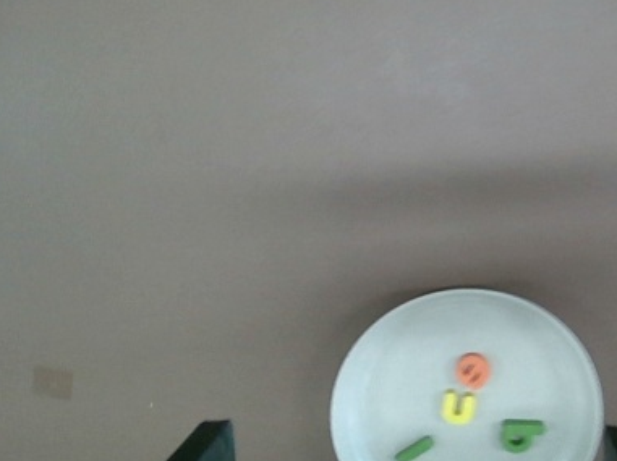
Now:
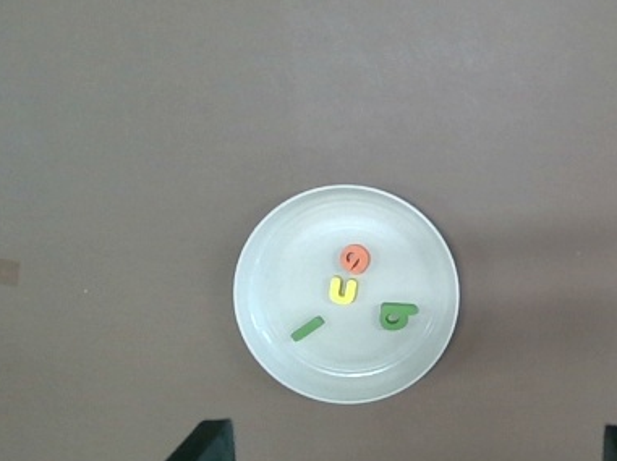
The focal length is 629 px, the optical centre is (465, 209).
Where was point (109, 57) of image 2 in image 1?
[175, 132]
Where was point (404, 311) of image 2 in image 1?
[530, 429]
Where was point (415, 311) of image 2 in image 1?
[544, 429]
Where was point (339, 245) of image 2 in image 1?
[453, 354]
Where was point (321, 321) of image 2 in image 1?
[430, 441]
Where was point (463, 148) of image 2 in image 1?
[604, 237]
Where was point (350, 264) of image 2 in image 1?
[468, 377]
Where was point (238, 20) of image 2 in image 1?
[333, 86]
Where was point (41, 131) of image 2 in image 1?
[95, 221]
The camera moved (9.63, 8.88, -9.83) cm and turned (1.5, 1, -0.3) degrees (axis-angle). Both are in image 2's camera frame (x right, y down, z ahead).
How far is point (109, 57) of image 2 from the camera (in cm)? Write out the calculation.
Same point in image 1: (175, 132)
Lens distortion: small
With the camera's turn undone = (175, 132) rotated by (-1.5, -1, 0.3) degrees = (163, 147)
Shift in y = 147 - 57 = 90 px
Pixels from centre = 147 - 209 = -62 px
Depth = (focal length × move down - pixels from centre × move ahead) / shift = (629 × 8.88 - (-62) × (-9.83)) / 90 = (5585.52 - 609.46) / 90 = 4976.06 / 90 = 55.3 cm
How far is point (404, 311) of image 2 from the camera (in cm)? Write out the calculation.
Same point in image 1: (530, 429)
Lens distortion: small
With the camera's turn undone = (530, 429) rotated by (-1.5, -1, 0.3) degrees = (518, 448)
Shift in y = 448 - 311 = 137 px
Pixels from centre = 448 - 209 = 239 px
Depth = (focal length × move down - pixels from centre × move ahead) / shift = (629 × 8.88 - 239 × (-9.83)) / 137 = (5585.52 - (-2349.37)) / 137 = 7934.89 / 137 = 57.9 cm
